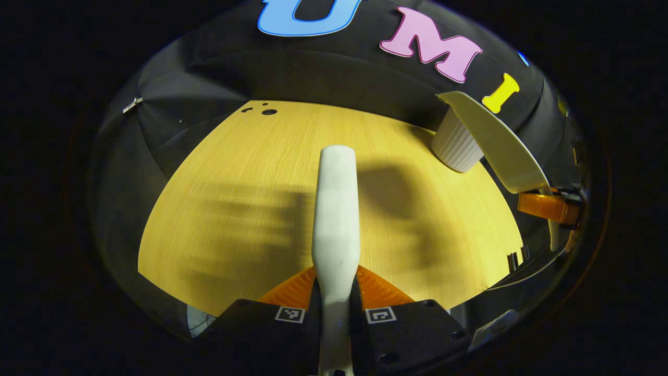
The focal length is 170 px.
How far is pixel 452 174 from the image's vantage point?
0.43 meters

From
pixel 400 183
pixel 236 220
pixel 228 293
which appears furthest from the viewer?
pixel 400 183

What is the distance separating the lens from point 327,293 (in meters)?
0.09

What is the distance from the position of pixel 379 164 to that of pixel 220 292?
42.2 centimetres

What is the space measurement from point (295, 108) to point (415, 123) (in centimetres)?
50.4

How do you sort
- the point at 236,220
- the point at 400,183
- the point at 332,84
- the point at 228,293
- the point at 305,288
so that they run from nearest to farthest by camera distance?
the point at 305,288, the point at 228,293, the point at 236,220, the point at 400,183, the point at 332,84

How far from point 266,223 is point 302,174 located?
0.13m

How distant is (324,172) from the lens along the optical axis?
0.14 metres

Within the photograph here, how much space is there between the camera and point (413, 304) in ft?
0.21

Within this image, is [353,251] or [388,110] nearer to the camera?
[353,251]

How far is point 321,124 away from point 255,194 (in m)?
0.32

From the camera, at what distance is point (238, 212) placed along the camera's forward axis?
23.8cm

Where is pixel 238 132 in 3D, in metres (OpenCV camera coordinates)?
(-0.264, -0.185, 0.380)

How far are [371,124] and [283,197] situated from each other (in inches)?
17.03

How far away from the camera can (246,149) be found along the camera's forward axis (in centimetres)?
34.0

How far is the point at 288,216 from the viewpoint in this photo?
0.25 m

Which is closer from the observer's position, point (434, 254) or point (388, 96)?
point (434, 254)

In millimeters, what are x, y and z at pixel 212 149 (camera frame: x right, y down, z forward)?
(-300, -119, 321)

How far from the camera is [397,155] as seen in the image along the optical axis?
0.43 m

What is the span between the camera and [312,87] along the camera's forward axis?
498 mm

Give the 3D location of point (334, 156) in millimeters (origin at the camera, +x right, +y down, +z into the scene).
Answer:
(1, -37, 148)

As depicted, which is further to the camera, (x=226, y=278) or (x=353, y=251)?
(x=226, y=278)

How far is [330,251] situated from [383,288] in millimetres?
49
